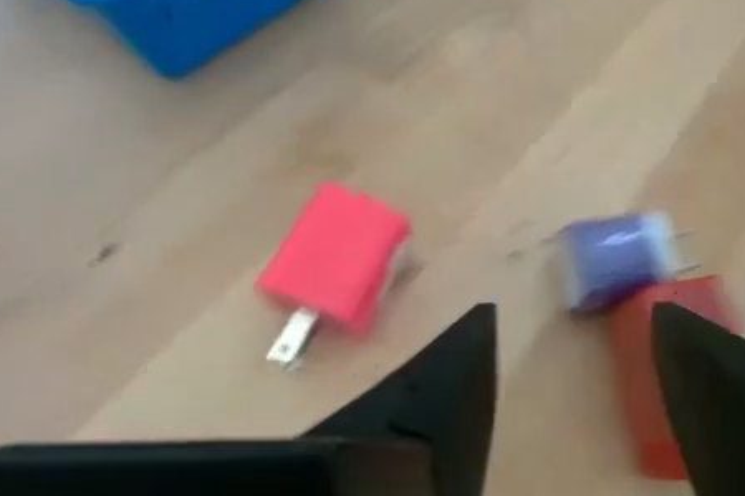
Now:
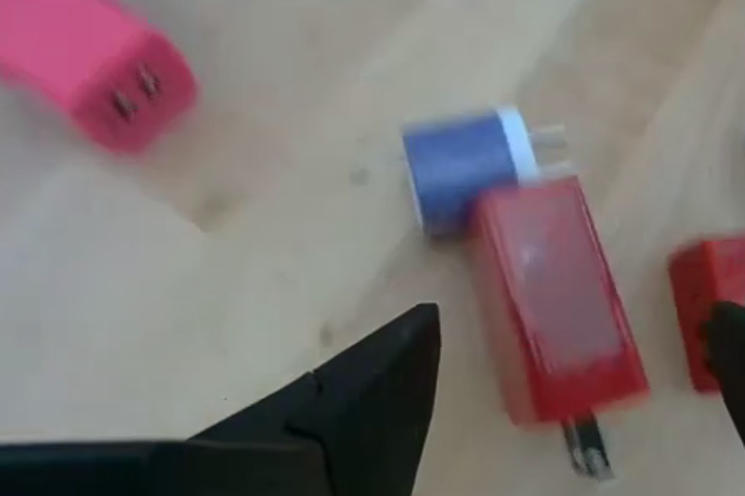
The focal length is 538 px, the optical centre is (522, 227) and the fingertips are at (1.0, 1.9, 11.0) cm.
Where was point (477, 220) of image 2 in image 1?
[631, 303]
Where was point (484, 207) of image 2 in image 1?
[641, 294]
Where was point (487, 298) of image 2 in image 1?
[629, 368]
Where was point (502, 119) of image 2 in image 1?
[647, 220]
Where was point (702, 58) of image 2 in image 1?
out of view
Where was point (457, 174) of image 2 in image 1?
[614, 264]
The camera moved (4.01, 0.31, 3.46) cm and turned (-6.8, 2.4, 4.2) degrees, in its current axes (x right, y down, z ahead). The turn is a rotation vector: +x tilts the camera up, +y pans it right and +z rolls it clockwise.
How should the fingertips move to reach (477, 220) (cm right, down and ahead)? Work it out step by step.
Same point in image 1: (631, 303)
Lens distortion: small
With the camera's turn undone = (631, 303) rotated by (6.8, -2.4, -4.2) degrees = (610, 231)
Shift in x = 610 − 477 = 133 px
Pixels from centre = 610 − 522 = 88 px
Depth = (focal length × move right − pixels from centre × move ahead) ÷ shift = (538 × 4.01 − 88 × 3.46) ÷ 133 = (2157.38 − 304.48) ÷ 133 = 1852.9 ÷ 133 = 13.9 cm
Right of the camera = (x − centre x) × depth ÷ focal length = (477 − 522) × 13.9 ÷ 538 = -1.2 cm
Down from the camera = (y − centre y) × depth ÷ focal length = (220 − 227) × 13.9 ÷ 538 = -0.2 cm
Offset = (right, down, depth) − fingertips = (-1.2, -0.2, 13.9) − (1.0, 1.9, 11.0) = (-2.2, -2.1, 2.9) cm
Would closing now pinch that exact spot? no
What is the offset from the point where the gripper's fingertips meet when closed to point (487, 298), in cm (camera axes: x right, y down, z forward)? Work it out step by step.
Same point in image 1: (629, 368)
Lens distortion: small
With the camera's turn undone = (629, 368) rotated by (6.8, -2.4, -4.2) degrees = (611, 294)
Shift in x = 611 − 487 = 124 px
Pixels from centre = 611 − 522 = 89 px
Depth = (focal length × move right − pixels from centre × move ahead) ÷ shift = (538 × 4.01 − 89 × 3.46) ÷ 124 = (2157.38 − 307.94) ÷ 124 = 1849.44 ÷ 124 = 14.9 cm
Right of the camera = (x − centre x) × depth ÷ focal length = (487 − 522) × 14.9 ÷ 538 = -1.0 cm
Down from the camera = (y − centre y) × depth ÷ focal length = (298 − 227) × 14.9 ÷ 538 = 2.0 cm
Offset = (right, down, depth) − fingertips = (-1.0, 2.0, 14.9) − (1.0, 1.9, 11.0) = (-2.0, 0.1, 3.9) cm
Would closing now pinch that exact spot? no
